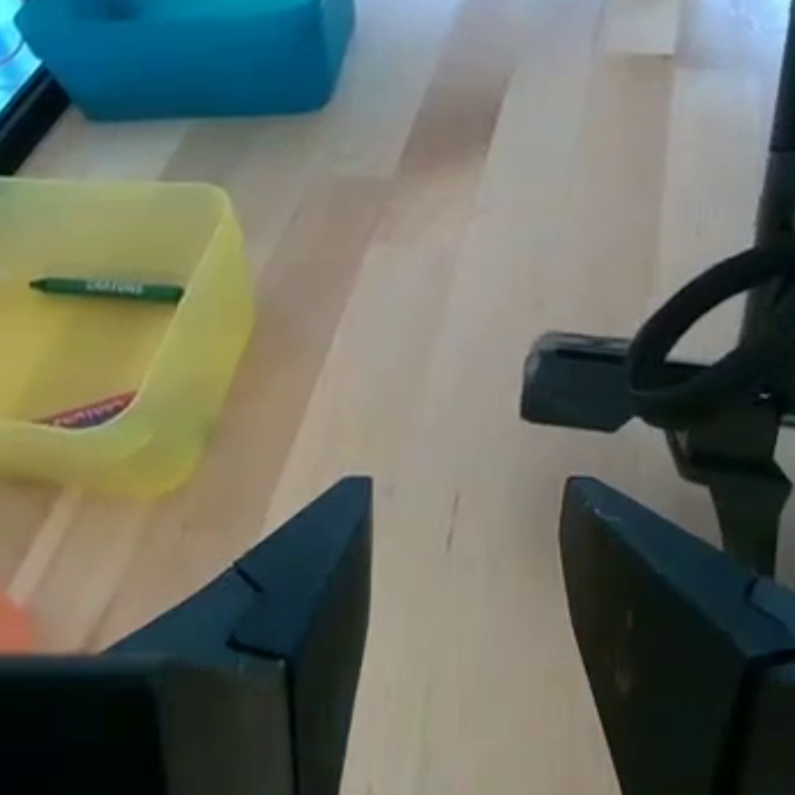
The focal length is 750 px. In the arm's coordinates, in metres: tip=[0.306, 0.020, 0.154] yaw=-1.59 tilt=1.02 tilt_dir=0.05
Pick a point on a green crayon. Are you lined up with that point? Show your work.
Green crayon: pixel (111, 289)
Going straight down, the gripper lands at: (498, 768)
Error right in the image ≈ -0.179 m
Error up in the image ≈ 0.222 m
Image right, in the arm's axes = (cos(yaw), sin(yaw)) = (cos(-1.59), sin(-1.59)) = (-0.019, -1.000)
Image up, in the arm's axes = (-sin(yaw), cos(yaw)) = (1.000, -0.019)
Move = error right × image right + error up × image up = -0.179 × (-0.019, -1.000) + 0.222 × (1.000, -0.019) = (0.225, 0.175) m
Goal = tip + move = (0.306, 0.020) + (0.225, 0.175) = (0.531, 0.195) m
Distance to move = √(0.225² + 0.175²) = 0.285 m
Lined up (within 0.02 m)? 0.285 ≥ 0.02, so no
